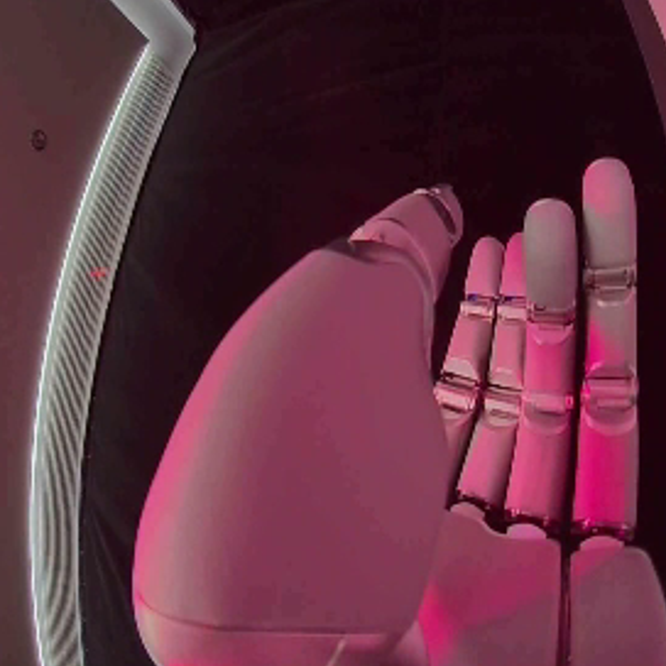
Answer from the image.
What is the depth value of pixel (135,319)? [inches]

around 47.1 inches

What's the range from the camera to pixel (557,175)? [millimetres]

around 577 millimetres

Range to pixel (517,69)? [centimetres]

around 64.7 centimetres

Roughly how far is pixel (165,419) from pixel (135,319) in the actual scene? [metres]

around 0.380 metres

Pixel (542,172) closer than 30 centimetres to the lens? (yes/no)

no

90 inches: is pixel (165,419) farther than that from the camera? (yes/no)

no

